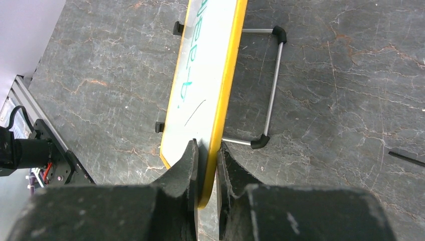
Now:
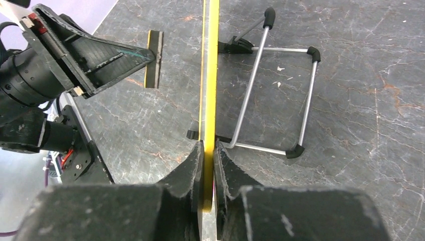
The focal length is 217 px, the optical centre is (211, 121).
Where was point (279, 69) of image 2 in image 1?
hidden
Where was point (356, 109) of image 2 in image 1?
[312, 66]
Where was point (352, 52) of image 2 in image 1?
[300, 8]
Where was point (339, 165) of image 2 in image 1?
[303, 126]
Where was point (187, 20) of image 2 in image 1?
[137, 7]
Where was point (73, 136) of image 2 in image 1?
[49, 149]
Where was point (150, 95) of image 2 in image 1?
[115, 93]
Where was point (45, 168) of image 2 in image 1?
[29, 186]
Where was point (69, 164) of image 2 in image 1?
[51, 178]
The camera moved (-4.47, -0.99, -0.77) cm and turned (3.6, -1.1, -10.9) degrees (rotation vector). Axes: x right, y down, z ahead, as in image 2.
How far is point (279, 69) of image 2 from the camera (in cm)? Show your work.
Match in image 1: hidden, so can't triangulate
Depth ≈ 32.5 cm
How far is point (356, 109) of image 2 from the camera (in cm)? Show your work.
Match in image 1: (312, 66)
Lens distortion: small
With the camera's turn undone = (312, 66) rotated by (-3.6, 1.1, 10.9) degrees = (323, 100)
Parallax in x = 323 - 356 = -33 px
Pixels from centre = 323 - 211 = 112 px
Depth = (focal length * move right - pixels from centre * move ahead) / parallax = (217 * (-4.47) - 112 * (-0.77)) / (-33) = (-969.99 - (-86.24)) / (-33) = -883.75 / (-33) = 26.8 cm
